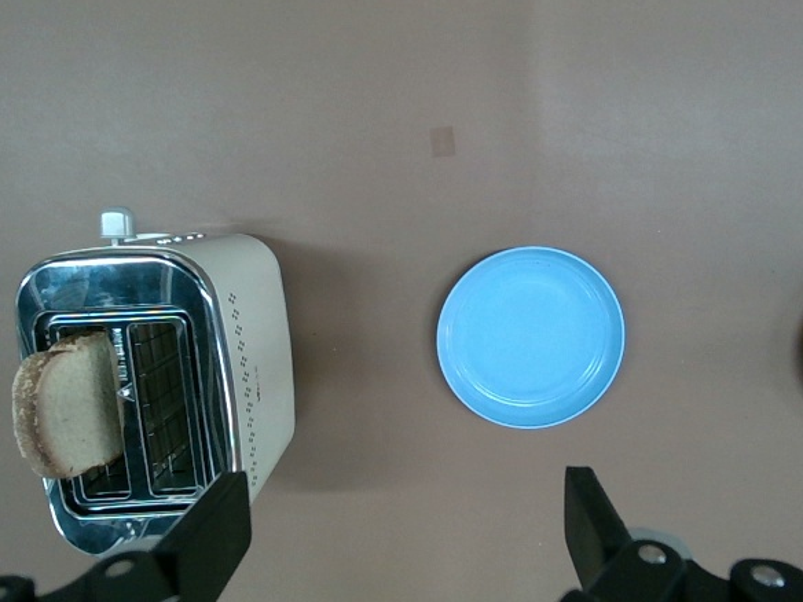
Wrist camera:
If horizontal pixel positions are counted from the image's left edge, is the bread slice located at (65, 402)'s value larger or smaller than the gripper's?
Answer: smaller
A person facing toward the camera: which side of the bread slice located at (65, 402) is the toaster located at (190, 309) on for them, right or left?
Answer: left
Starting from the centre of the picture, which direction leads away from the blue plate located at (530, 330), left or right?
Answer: left
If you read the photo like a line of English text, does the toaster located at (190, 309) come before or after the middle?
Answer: before
